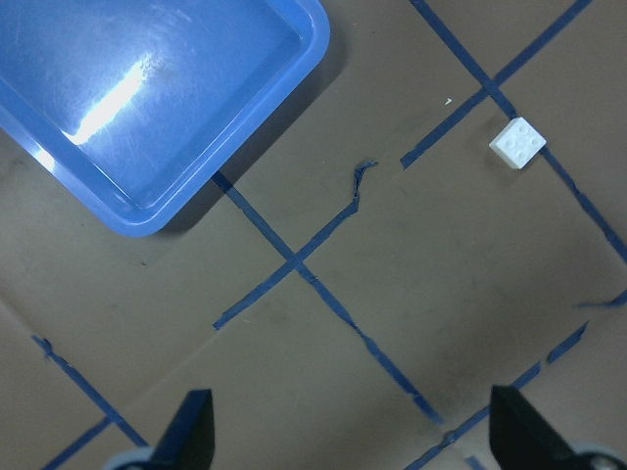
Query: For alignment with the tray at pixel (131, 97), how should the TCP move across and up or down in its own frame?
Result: Left: 18.1 centimetres and up: 15.4 centimetres.
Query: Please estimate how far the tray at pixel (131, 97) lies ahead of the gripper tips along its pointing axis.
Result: Approximately 27.4 centimetres.
